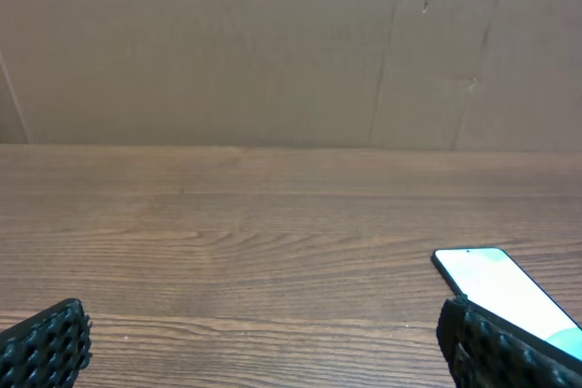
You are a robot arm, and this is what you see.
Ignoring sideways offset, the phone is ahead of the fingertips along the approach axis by 19.2 centimetres.
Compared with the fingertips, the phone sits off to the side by 21.7 centimetres to the right.
